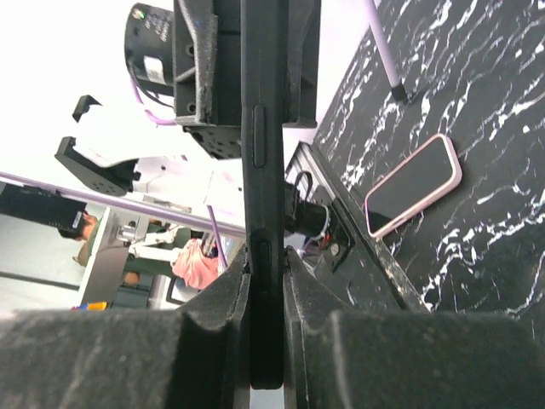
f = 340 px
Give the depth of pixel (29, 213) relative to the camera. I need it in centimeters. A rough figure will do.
87 cm

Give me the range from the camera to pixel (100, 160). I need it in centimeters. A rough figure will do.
42 cm

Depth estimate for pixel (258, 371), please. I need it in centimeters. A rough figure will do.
11 cm

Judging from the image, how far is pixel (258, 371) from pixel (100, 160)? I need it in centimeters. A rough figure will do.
40 cm

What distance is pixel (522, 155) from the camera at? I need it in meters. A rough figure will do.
0.30 m

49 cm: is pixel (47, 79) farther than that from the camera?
yes

